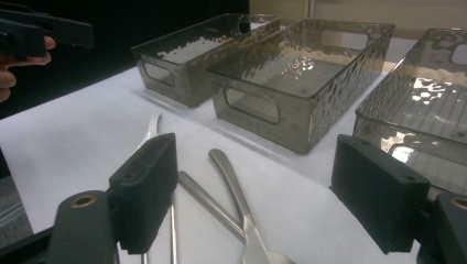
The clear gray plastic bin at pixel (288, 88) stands 7.7 centimetres high.
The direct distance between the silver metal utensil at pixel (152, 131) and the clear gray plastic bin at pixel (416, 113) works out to 35.8 centimetres.
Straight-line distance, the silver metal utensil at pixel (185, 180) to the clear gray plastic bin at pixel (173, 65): 17.7 centimetres.
